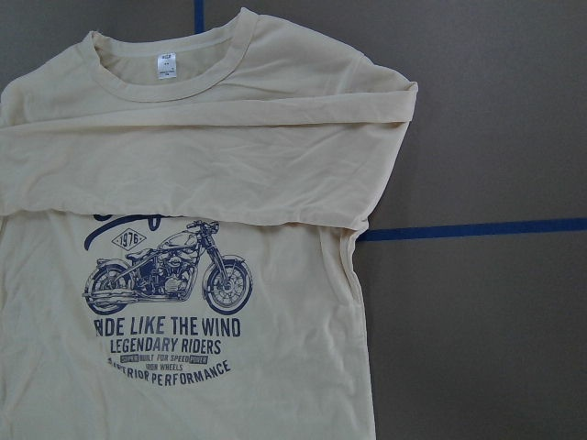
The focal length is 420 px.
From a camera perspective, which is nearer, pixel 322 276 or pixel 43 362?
pixel 322 276

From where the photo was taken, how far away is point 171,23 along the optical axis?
44.5 cm

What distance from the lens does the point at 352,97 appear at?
375 millimetres

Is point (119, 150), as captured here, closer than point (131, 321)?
No

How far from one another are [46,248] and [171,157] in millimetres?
169

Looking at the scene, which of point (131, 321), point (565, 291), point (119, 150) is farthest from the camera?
point (119, 150)

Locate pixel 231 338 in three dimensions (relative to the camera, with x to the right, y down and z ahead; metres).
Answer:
(-0.058, 0.110, 0.388)

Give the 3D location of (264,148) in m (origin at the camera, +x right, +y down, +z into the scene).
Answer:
(-0.028, -0.067, 0.400)

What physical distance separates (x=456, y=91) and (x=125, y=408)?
42.6 cm

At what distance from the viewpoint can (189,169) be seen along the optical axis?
1.368 ft

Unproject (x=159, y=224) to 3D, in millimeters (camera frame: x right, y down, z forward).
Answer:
(-135, 5, 422)

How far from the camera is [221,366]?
0.387 metres

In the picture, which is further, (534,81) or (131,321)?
(131,321)

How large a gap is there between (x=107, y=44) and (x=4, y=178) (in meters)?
0.187

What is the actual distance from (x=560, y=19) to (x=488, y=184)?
0.502 feet

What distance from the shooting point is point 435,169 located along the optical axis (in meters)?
0.368

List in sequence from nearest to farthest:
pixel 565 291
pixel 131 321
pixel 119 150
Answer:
pixel 565 291
pixel 131 321
pixel 119 150

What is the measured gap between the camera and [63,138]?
0.457 metres

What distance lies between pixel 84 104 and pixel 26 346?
0.865 feet

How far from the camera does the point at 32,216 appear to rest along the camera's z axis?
458 mm

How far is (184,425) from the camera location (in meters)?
0.391

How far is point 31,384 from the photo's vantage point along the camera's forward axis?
1.431ft

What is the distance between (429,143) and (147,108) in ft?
0.926
